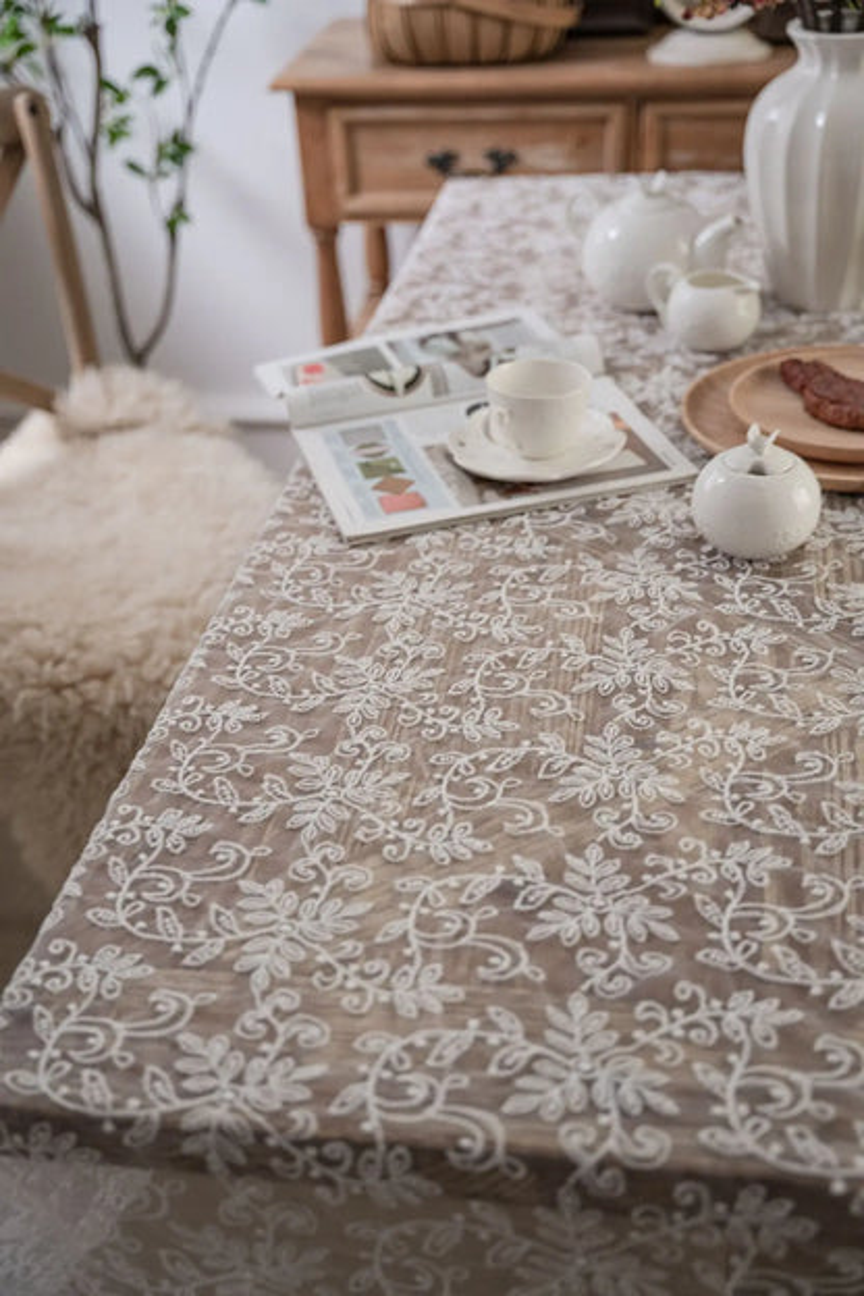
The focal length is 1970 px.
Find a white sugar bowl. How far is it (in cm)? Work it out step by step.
Position in the image: (757, 499)
Opposite edges: (694, 509), (821, 489)
Apparent span = sqrt((821 - 694)^2 + (509 - 489)^2) = 129 px
Physical span ≈ 10.2 cm
Distance = focal length * physical span / apparent span = 1970 * 10.2 / 129 = 155.8 cm
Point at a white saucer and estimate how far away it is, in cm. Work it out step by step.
Position in the image: (534, 470)
Opposite edges: (451, 453), (622, 447)
Apparent span = sqrt((622 - 451)^2 + (453 - 447)^2) = 171 px
Physical span ≈ 15.0 cm
Distance = focal length * physical span / apparent span = 1970 * 15.0 / 171 = 172.8 cm
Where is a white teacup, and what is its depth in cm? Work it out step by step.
Position in the image: (536, 406)
Opposite edges: (491, 435), (588, 372)
Apparent span = sqrt((588 - 491)^2 + (435 - 372)^2) = 116 px
Physical span ≈ 10.0 cm
Distance = focal length * physical span / apparent span = 1970 * 10.0 / 116 = 169.8 cm
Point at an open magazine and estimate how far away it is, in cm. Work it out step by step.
Position in the image: (418, 414)
Opposite edges: (289, 418), (688, 460)
Apparent span = sqrt((688 - 289)^2 + (460 - 418)^2) = 401 px
Physical span ≈ 37.2 cm
Distance = focal length * physical span / apparent span = 1970 * 37.2 / 401 = 182.8 cm
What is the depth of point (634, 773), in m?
1.388
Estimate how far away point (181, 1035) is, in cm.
123.9
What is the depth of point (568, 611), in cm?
154.2
